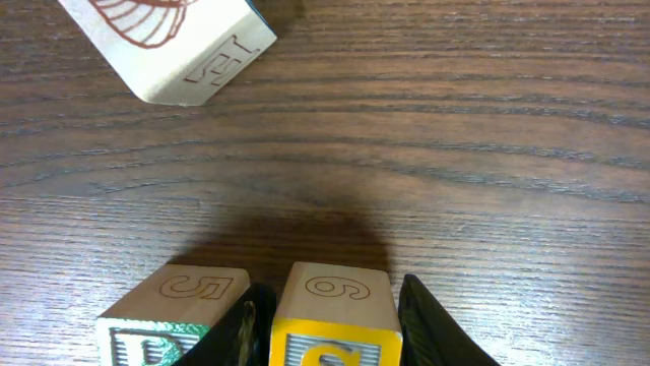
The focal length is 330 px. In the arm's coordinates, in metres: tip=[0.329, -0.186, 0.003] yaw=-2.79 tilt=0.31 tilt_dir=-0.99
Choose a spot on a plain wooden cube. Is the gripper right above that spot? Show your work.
Plain wooden cube: at (335, 320)
Where the gripper would land: (322, 299)
Gap right in the picture ≈ 0.005 m
Gap up in the picture ≈ 0.005 m, ignoring height (the point only appears below the landing spot because of the viewpoint)
Picture right, in the arm's axes = (cos(yaw), sin(yaw)) = (cos(-2.79), sin(-2.79)) = (-0.939, -0.344)
Picture up, in the arm's axes = (-sin(yaw), cos(yaw)) = (0.344, -0.939)
Move = gap right * picture right + gap up * picture up = 0.005 * (-0.939, -0.344) + 0.005 * (0.344, -0.939) = (-0.003, -0.006) m
Target = tip + move = (0.329, -0.186) + (-0.003, -0.006) = (0.326, -0.192) m
Length of the move = sqrt((-0.003)^2 + (-0.006)^2) = 0.007 m
Lined up (within 0.02 m)? 0.007 < 0.02, so yes
